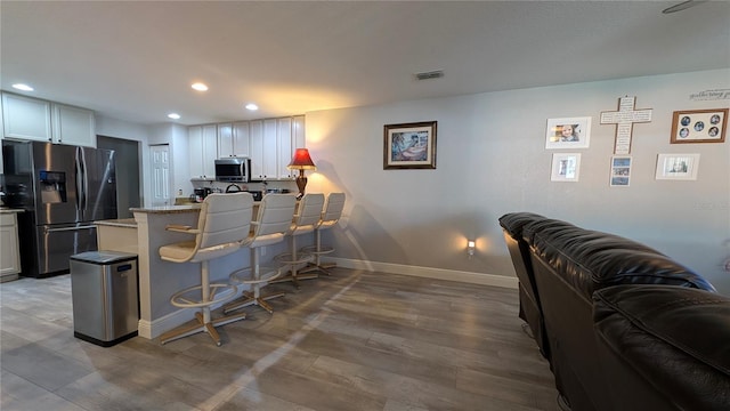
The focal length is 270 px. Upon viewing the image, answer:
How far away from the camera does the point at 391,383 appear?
1676 mm

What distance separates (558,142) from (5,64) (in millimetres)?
5803

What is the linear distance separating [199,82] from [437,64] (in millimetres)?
2625

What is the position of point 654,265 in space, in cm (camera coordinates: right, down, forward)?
(72, 15, 68)

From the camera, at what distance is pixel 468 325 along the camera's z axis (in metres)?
2.39

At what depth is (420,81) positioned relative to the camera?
3.01m

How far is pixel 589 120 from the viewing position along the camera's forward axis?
3.02 meters

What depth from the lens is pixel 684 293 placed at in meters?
0.53

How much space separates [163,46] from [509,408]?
3.58 metres

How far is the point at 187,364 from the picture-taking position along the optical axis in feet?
5.93

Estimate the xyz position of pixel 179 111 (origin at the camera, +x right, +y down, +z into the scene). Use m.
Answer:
(-2.93, -1.49, 4.30)

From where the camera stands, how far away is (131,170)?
562 centimetres

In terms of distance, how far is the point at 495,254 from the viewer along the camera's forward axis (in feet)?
11.2

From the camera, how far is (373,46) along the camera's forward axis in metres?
2.28

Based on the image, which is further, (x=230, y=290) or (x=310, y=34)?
(x=230, y=290)

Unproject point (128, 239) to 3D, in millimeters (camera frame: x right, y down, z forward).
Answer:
(-1978, 281, 2273)

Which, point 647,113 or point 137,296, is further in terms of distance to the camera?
point 647,113

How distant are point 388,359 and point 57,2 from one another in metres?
3.22

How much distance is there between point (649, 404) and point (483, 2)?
2.09 meters

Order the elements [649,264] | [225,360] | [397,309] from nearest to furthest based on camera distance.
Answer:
[649,264] → [225,360] → [397,309]

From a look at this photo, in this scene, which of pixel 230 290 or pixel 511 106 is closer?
pixel 230 290

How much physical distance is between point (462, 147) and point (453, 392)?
2.74 m

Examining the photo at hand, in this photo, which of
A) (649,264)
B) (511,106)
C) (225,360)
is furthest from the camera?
(511,106)
